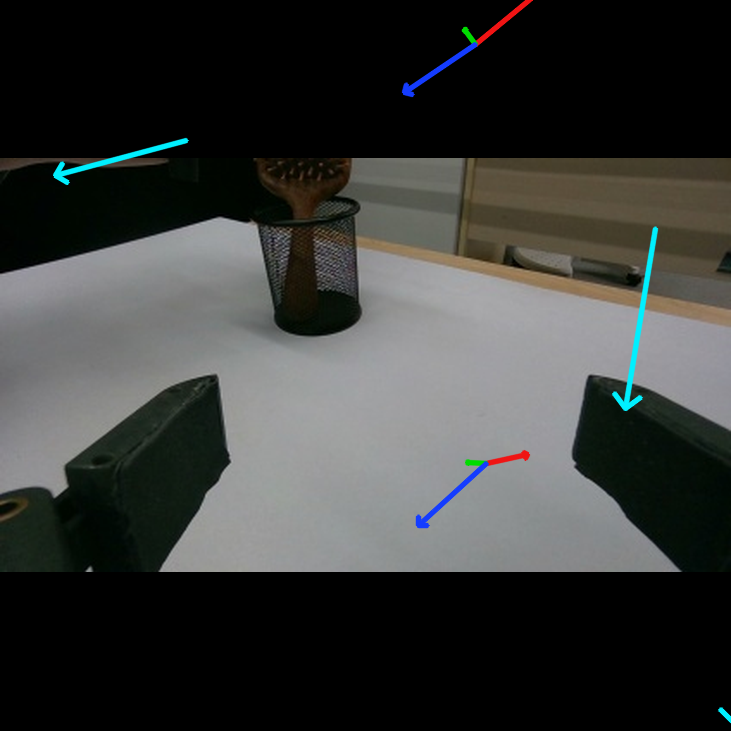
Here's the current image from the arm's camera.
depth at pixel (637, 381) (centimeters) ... 27
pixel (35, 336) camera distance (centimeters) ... 34
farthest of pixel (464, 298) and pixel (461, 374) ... pixel (464, 298)
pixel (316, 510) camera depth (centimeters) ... 19
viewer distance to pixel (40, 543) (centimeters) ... 5
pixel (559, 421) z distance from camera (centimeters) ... 24
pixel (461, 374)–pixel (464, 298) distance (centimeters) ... 13
